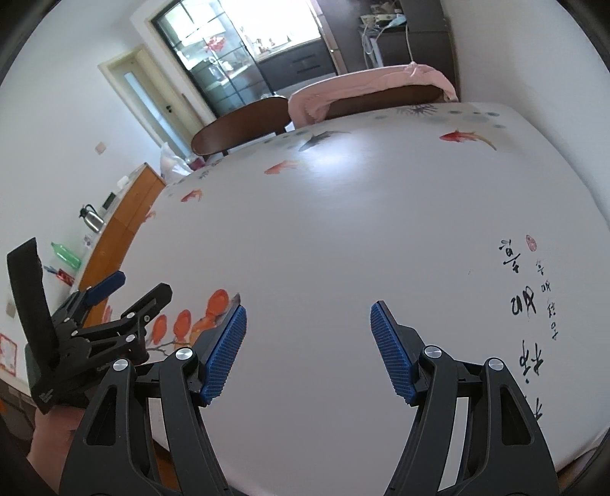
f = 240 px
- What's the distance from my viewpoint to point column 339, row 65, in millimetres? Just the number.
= 1587
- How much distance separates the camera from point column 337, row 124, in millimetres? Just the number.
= 557
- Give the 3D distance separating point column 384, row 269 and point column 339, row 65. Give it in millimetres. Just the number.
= 2100
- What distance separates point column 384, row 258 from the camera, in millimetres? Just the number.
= 296
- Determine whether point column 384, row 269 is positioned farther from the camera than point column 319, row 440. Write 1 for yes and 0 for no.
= 1
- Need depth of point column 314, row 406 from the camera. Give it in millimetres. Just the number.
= 221
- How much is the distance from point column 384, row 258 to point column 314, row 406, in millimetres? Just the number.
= 203
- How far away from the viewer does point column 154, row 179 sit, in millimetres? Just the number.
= 1708
